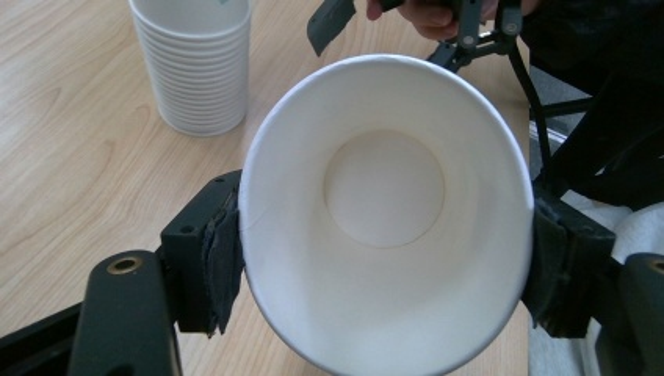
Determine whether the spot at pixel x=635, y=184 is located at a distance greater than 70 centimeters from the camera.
No.
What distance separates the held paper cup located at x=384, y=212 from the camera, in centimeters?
13.5
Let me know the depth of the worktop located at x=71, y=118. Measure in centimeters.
25.9
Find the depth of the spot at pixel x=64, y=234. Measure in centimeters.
21.8
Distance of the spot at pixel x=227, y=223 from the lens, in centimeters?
7.9
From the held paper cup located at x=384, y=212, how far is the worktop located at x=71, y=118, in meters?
0.262
